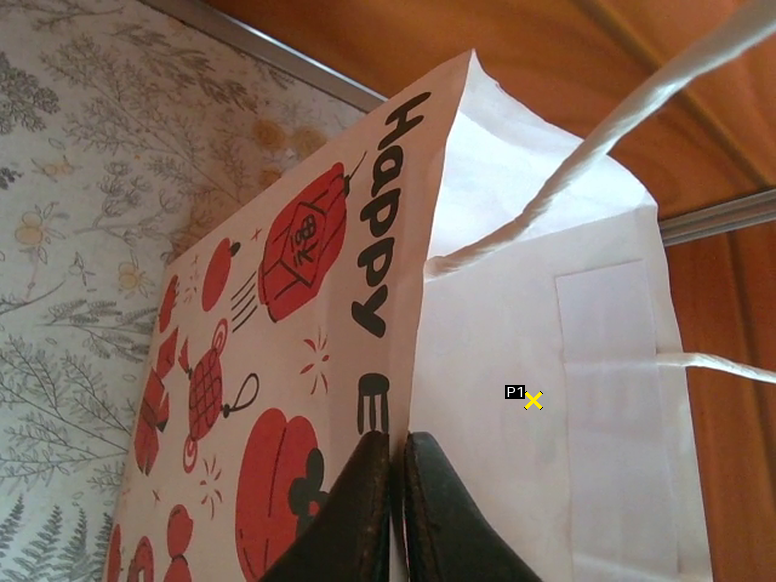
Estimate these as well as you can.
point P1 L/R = right
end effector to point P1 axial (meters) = 0.114
